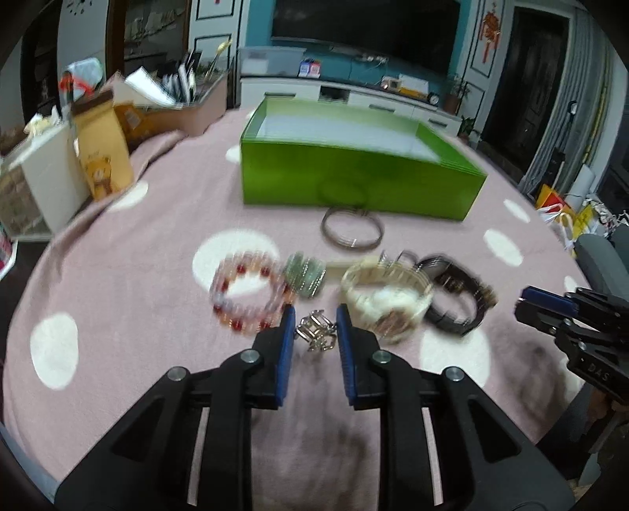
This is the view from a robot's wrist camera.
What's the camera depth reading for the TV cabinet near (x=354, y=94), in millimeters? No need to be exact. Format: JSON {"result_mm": 1600}
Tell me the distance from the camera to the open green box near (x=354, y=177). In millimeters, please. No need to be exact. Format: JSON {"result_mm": 224}
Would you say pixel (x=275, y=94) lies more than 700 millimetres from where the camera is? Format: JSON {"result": true}
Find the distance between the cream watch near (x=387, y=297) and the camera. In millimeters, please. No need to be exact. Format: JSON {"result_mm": 134}
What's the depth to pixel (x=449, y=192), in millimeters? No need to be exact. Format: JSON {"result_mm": 240}
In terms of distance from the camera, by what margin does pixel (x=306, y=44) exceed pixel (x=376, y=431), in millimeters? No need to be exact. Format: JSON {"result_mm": 1359}
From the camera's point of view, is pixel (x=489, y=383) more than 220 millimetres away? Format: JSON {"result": false}
